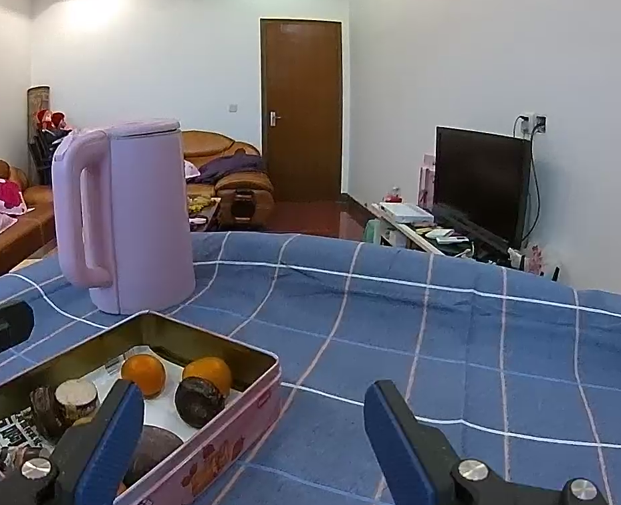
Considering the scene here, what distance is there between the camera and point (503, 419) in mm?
288

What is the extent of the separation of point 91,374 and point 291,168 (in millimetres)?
4201

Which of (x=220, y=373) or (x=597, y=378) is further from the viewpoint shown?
(x=597, y=378)

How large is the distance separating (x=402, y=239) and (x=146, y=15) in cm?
357.3

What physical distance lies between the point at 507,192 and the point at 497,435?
1504 mm

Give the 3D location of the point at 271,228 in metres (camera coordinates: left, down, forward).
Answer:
(0.330, -0.207, 3.519)

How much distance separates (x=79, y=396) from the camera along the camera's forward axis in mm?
244

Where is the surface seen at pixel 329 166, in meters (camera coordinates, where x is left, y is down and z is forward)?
(-0.225, -0.944, 4.455)

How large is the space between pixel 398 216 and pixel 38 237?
87.70 inches

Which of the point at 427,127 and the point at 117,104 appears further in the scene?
the point at 117,104

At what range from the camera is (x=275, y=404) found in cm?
28.2

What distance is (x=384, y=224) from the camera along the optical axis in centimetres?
243.5

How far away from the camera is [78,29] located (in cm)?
345.0

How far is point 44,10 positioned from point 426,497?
16.883ft

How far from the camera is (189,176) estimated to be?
3331mm

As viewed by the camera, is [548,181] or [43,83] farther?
[43,83]

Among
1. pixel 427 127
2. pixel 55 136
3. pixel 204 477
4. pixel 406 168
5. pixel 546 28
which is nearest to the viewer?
pixel 204 477

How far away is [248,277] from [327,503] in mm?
322

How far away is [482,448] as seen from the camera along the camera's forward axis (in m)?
0.258

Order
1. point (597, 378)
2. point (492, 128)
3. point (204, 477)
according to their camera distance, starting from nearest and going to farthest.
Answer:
1. point (204, 477)
2. point (597, 378)
3. point (492, 128)

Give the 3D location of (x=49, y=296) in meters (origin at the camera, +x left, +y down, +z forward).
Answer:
(0.316, 0.051, 0.425)

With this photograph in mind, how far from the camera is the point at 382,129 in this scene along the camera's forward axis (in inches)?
134.22

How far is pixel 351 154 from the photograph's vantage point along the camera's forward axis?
436.9cm
